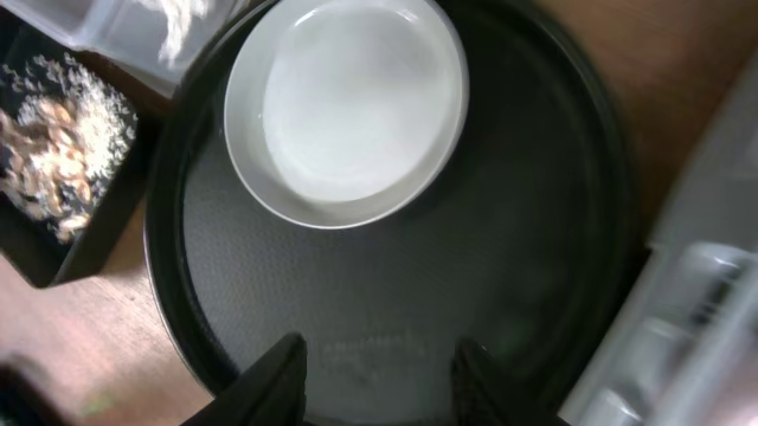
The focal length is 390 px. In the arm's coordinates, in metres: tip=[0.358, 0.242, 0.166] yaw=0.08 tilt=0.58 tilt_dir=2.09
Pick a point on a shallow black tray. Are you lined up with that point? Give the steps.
Shallow black tray: pixel (501, 252)
Going straight down, the gripper lands at: (445, 284)
Gap right in the picture ~ 0.037 m
Gap up in the picture ~ 0.023 m
Picture right, in the arm's axes = (cos(yaw), sin(yaw)) = (cos(0.08), sin(0.08)) = (0.997, 0.080)
Picture up, in the arm's axes = (-sin(yaw), cos(yaw)) = (-0.080, 0.997)
Move = gap right * picture right + gap up * picture up = 0.037 * (0.997, 0.080) + 0.023 * (-0.080, 0.997) = (0.035, 0.026) m
Goal = tip + move = (0.358, 0.242) + (0.035, 0.026) = (0.393, 0.268) m
Length of the move = sqrt(0.035**2 + 0.026**2) = 0.044 m
Lined up (within 0.02 m)? 0.044 >= 0.02, so no
